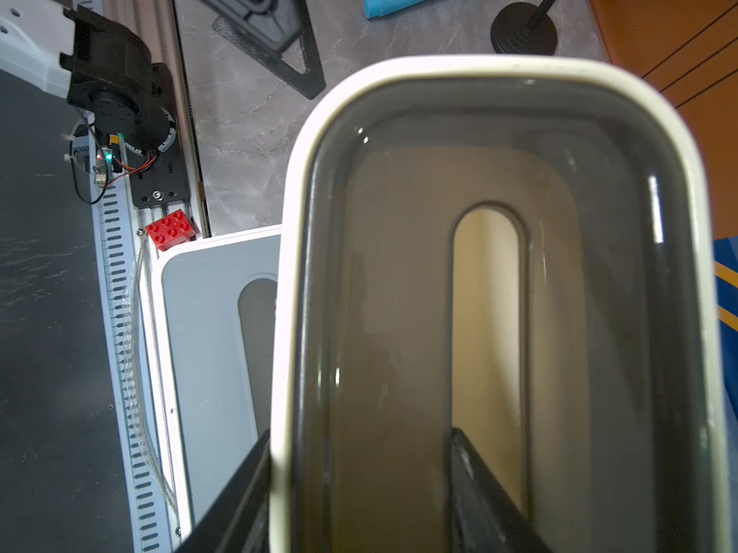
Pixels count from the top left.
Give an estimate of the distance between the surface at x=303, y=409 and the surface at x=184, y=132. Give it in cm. approx. 49.2 cm
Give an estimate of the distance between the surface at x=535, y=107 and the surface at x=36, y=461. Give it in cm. approx. 57.8 cm
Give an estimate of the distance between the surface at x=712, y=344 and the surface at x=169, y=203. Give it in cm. approx. 51.1 cm
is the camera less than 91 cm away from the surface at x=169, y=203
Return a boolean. true
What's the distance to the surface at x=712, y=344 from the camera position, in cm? approx. 8.7 cm
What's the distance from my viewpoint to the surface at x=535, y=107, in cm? approx. 9.0 cm
